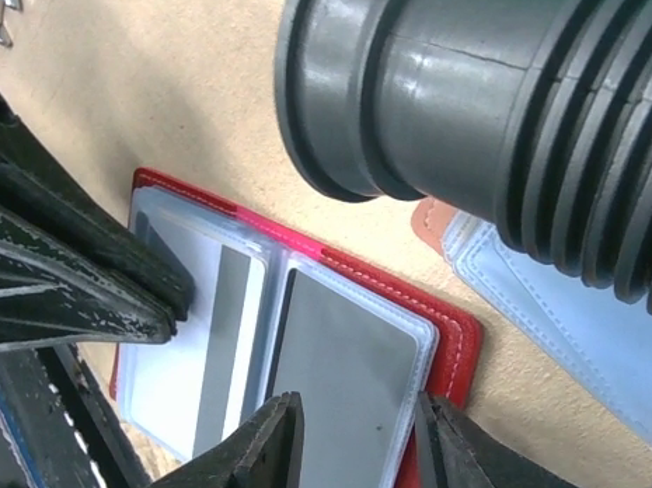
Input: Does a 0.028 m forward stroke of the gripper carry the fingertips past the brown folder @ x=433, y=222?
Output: No.
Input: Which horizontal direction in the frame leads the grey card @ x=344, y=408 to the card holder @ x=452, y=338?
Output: Right.
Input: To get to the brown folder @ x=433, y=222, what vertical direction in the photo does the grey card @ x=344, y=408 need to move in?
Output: Up.
